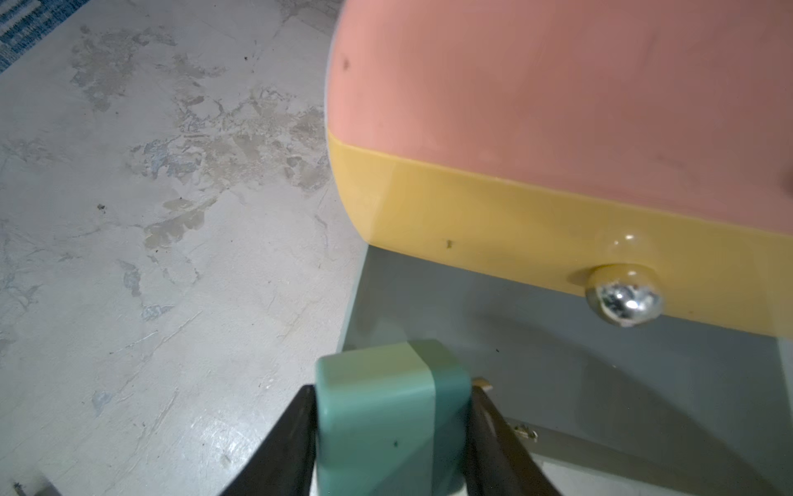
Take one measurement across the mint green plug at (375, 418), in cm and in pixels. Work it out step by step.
Real span ≈ 4.4 cm
Edges: (317, 418), (468, 418)
Span in pixels = 468 - 317 = 151 px
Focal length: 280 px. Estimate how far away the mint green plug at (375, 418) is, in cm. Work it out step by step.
Depth = focal length * real span / span in pixels = 280 * 4.4 / 151 = 8.2 cm
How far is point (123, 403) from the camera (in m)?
0.23
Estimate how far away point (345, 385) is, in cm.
8.1
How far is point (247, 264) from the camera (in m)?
0.26
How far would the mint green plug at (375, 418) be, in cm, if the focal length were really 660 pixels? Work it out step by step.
Depth = focal length * real span / span in pixels = 660 * 4.4 / 151 = 19.2 cm
